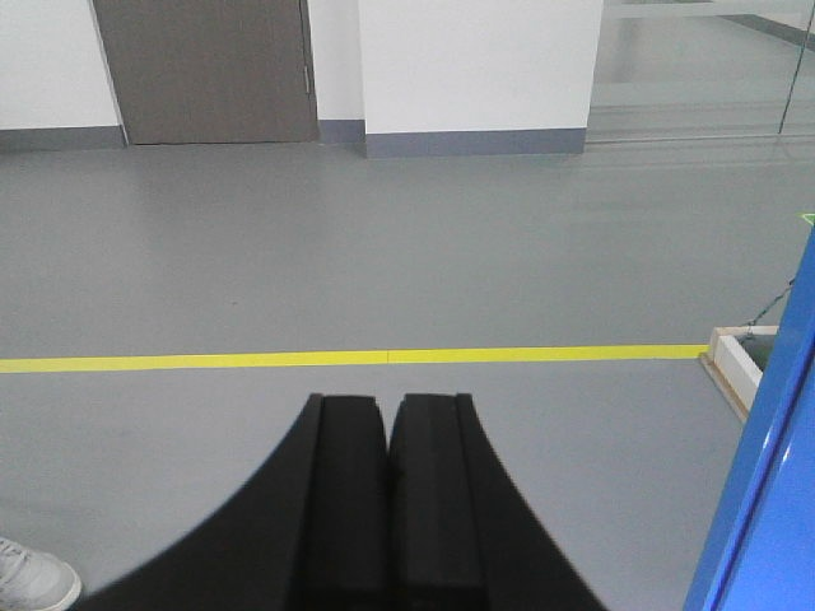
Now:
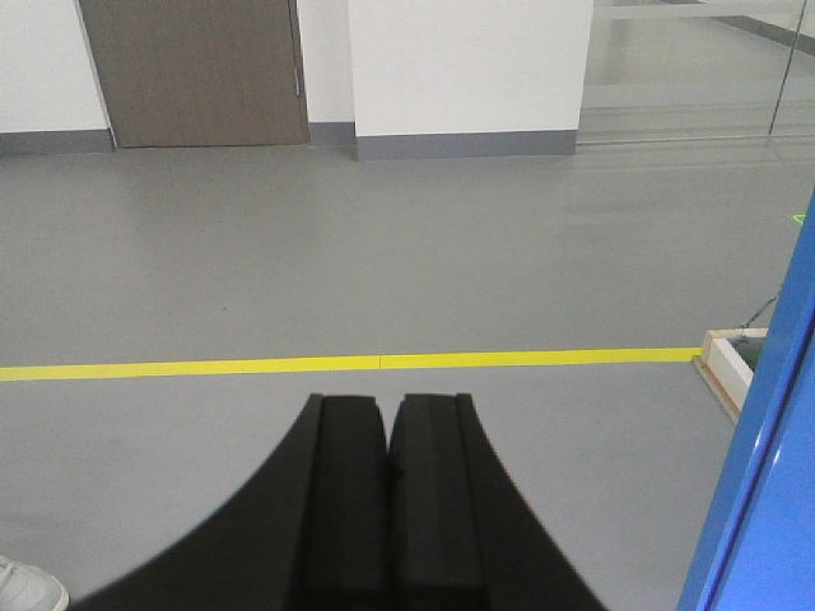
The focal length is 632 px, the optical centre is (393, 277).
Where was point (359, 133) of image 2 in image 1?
[369, 130]
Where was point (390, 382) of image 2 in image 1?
[398, 377]
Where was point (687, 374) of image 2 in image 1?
[693, 371]
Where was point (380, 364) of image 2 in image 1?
[387, 359]
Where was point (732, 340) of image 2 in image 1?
[739, 337]
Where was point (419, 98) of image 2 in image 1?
[428, 96]
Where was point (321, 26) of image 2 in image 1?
[331, 24]
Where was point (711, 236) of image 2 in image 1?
[719, 234]
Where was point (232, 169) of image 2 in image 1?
[242, 167]
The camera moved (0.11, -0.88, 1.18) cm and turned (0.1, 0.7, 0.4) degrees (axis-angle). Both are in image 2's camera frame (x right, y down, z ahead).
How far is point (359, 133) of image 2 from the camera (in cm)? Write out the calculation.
Match in image 1: (369, 130)
Lens distortion: small
With the camera's turn undone = (369, 130) rotated by (-0.1, -0.7, -0.4) degrees = (360, 131)
Parallax in y = 131 - 133 = -2 px, too small to triangulate
Estimated depth ≈ 273.5 cm
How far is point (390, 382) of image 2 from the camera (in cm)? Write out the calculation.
Match in image 1: (398, 377)
Lens distortion: small
With the camera's turn undone = (398, 377) rotated by (-0.1, -0.7, -0.4) degrees = (391, 378)
Parallax in y = 378 - 382 = -4 px, too small to triangulate
Estimated depth ≈ 150.0 cm
